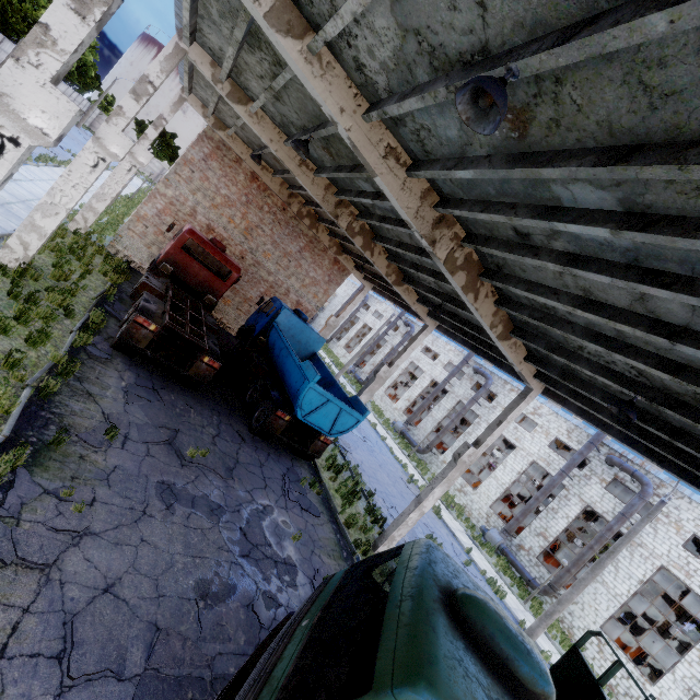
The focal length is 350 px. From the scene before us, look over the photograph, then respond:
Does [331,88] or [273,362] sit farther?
[273,362]

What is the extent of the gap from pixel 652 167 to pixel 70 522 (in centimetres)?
852

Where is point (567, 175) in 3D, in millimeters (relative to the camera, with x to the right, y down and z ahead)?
(2475, -1989, 3990)

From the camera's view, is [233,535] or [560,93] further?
[233,535]

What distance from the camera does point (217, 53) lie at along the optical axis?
29.7ft

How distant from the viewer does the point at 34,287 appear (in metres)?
9.84

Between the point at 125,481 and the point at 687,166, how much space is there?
9.12 metres

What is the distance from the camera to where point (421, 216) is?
734 cm

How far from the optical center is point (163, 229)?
1738cm

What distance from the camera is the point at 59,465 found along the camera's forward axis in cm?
604

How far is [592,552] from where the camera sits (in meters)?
21.4

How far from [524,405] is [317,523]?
7.67 meters

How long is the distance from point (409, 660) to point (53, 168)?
30.0m

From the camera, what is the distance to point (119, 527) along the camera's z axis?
233 inches

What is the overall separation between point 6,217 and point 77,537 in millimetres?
12571

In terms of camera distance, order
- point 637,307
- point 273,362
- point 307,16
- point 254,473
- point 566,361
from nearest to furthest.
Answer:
1. point 307,16
2. point 637,307
3. point 566,361
4. point 254,473
5. point 273,362

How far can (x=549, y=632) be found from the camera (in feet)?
61.6

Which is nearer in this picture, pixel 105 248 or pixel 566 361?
pixel 566 361

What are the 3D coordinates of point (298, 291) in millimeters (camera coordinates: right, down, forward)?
(-3177, -3579, 21406)

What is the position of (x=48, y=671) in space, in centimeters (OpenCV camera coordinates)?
(-339, 361, 394)

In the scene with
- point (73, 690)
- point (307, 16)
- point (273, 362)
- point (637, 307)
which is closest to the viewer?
point (73, 690)

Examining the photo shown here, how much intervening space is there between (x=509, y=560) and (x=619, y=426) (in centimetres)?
1983

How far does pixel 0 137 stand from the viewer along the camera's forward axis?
14.9 ft
